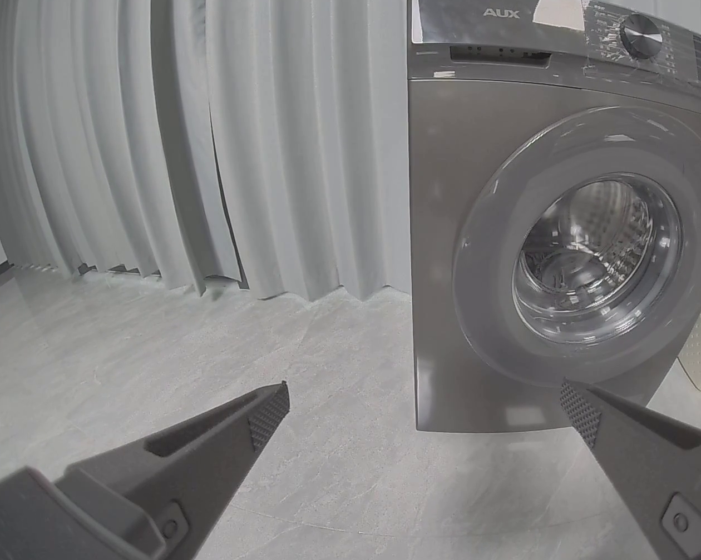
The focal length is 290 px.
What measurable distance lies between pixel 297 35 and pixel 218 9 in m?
0.298

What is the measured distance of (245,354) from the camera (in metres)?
0.989

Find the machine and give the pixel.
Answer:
(576, 204)

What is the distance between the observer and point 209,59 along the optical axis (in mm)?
770

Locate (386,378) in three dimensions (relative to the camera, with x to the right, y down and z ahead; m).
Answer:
(0.099, 0.290, 0.829)

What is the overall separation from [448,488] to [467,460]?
3.25 inches

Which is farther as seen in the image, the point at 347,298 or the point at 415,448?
the point at 347,298

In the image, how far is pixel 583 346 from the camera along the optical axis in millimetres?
419

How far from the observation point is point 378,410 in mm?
740

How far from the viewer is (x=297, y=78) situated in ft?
2.632

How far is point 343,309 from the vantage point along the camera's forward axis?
114.7 cm

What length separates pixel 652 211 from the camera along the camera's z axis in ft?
0.946

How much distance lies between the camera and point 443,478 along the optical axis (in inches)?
21.66

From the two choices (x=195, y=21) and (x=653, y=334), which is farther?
(x=195, y=21)

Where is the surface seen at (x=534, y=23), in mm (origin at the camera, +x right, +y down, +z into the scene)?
(195, -293, 202)

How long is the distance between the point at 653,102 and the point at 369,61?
2.628 feet

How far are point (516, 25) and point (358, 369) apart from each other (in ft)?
2.896

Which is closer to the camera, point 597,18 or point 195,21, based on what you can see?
point 597,18
